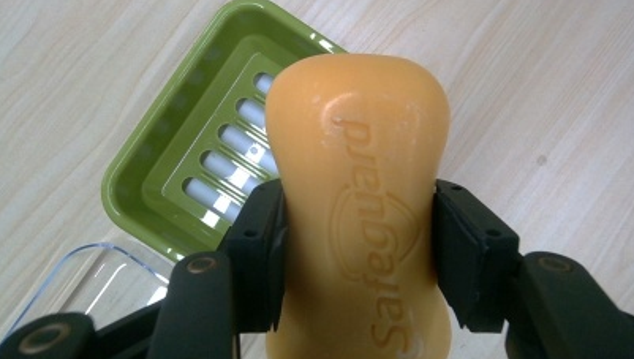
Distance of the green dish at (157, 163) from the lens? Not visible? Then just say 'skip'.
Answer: 0.175 meters.
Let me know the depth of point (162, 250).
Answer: 0.158 meters.
